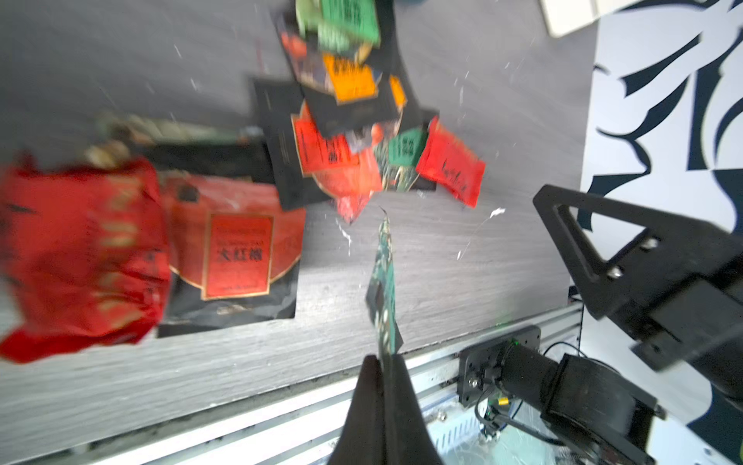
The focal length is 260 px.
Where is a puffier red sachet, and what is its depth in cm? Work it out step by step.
Position in the image: (86, 270)
Edge pixels: (75, 169), (87, 346)
Apparent size = √((87 − 75)² + (346 − 169)²) = 177 px
Actual size ≈ 7.0 cm
Depth = focal length × actual size ÷ apparent size = 260 × 7.0 ÷ 177 = 10.3 cm
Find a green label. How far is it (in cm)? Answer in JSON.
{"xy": [352, 15], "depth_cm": 19.9}
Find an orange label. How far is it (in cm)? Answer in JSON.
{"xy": [238, 235], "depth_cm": 15.8}
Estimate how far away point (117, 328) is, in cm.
11.2
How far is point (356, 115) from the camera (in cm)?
19.3
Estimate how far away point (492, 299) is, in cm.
36.9
